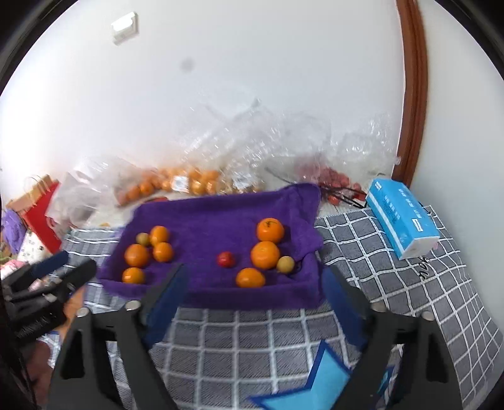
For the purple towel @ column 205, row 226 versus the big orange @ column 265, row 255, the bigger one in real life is the purple towel.
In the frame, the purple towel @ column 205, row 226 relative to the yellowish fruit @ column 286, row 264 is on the left.
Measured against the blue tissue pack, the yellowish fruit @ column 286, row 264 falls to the left in the image.
